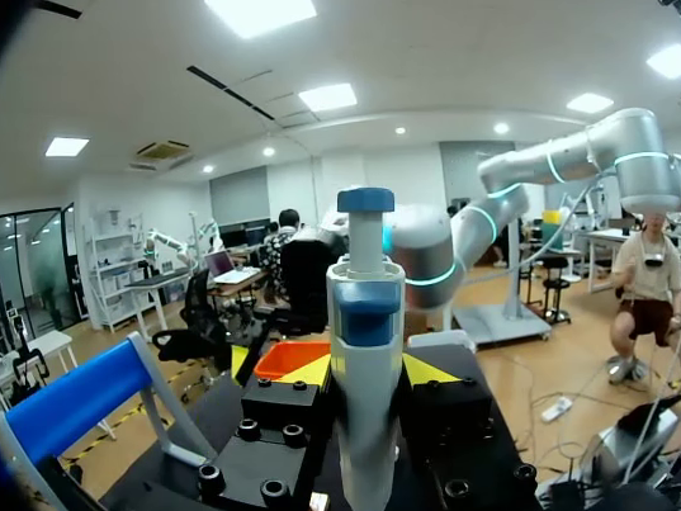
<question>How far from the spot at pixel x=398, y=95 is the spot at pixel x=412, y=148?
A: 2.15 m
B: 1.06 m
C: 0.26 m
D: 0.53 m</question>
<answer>A</answer>
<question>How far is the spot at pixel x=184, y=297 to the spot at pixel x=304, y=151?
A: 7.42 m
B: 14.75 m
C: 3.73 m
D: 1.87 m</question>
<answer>C</answer>
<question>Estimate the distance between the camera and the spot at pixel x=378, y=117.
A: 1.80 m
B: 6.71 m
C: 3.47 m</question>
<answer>C</answer>
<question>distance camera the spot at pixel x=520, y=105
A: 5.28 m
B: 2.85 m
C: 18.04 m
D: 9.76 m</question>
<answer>B</answer>
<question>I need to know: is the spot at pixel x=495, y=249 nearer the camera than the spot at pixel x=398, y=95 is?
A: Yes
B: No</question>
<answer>B</answer>
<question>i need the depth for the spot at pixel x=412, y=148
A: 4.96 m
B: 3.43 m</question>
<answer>A</answer>
